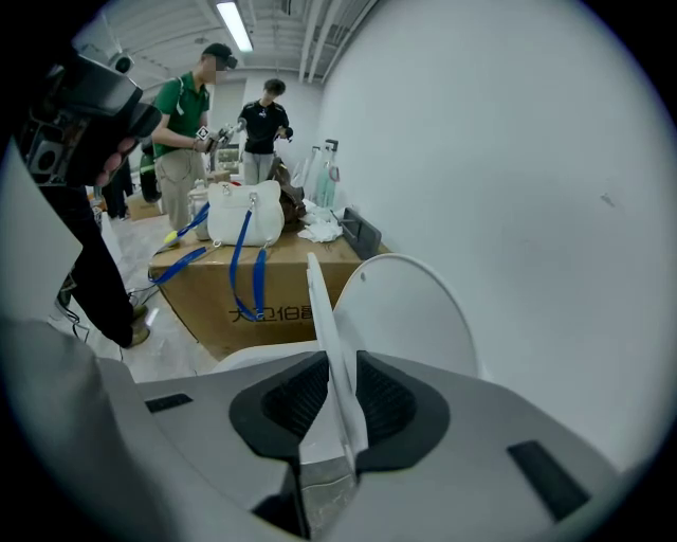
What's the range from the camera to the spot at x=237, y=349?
around 0.647 m
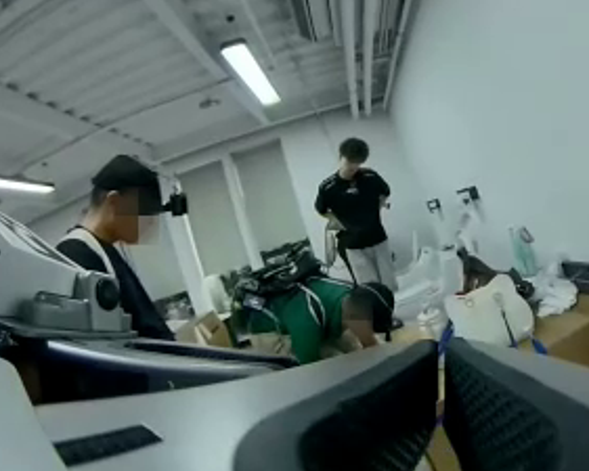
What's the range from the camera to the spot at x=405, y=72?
around 2.675 m
